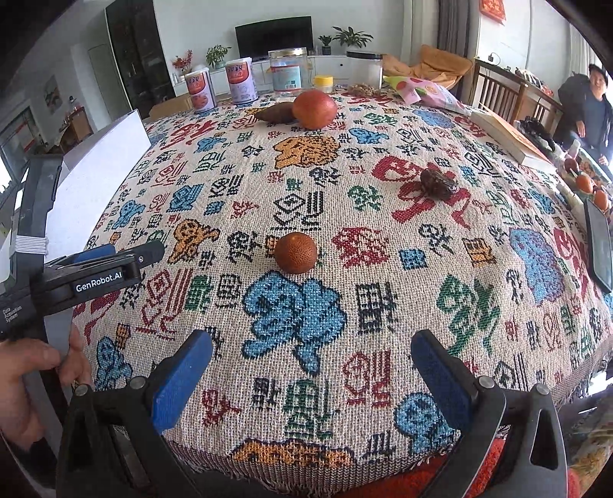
**Question:** Can you tell how far the surface at x=363, y=273 is from the camera? Roughly is fine.
**Answer:** 7 inches.

**Question:** How far is the surface at x=460, y=345 from the surface at x=159, y=243? Roughly is fine.
**Answer:** 11 inches.

**Question:** How far back from the lens is the surface at x=159, y=243? Roughly is fine.
**Answer:** 7 inches.

**Question:** Say which is nearer to the lens: the surface at x=442, y=84 or the surface at x=460, y=345.
**Answer:** The surface at x=460, y=345.

**Question:** what is distance of the surface at x=189, y=438 to the camera
Roughly is fine.
**Answer:** 4 inches.

**Question:** Depth to the surface at x=390, y=339, please. Roughly is fine.
**Answer:** 6 inches.

